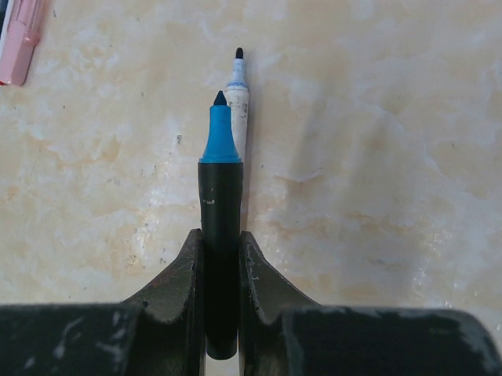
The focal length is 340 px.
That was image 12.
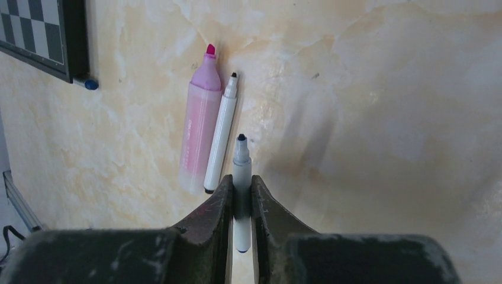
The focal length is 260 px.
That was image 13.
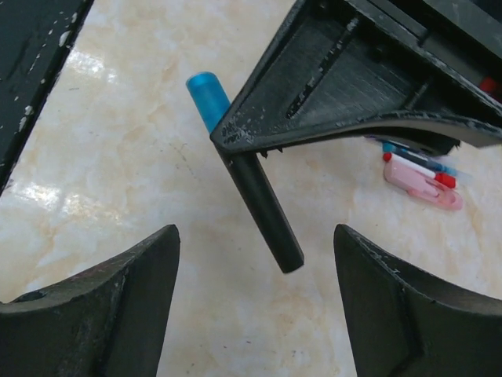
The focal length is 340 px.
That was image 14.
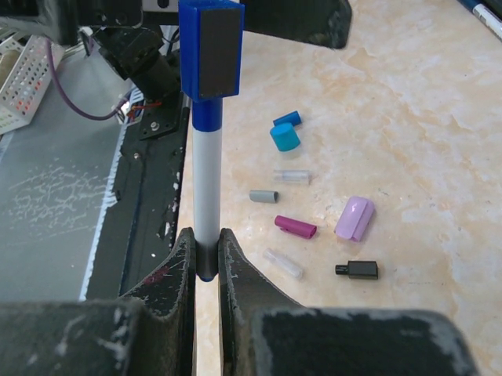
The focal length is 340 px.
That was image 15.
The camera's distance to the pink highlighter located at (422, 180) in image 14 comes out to 14.0 inches.
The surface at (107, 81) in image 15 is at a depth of 25.9 inches.
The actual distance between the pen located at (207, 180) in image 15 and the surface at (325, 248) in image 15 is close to 9.2 inches.
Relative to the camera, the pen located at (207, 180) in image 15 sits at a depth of 4.4 inches.
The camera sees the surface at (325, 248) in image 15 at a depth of 12.7 inches.
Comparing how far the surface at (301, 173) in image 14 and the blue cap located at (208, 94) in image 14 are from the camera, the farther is the surface at (301, 173) in image 14.
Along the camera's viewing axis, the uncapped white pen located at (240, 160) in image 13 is 4.8 inches out.
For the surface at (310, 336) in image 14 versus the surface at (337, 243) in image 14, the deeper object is the surface at (310, 336) in image 14.
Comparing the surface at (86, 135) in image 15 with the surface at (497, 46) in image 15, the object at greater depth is the surface at (86, 135) in image 15.
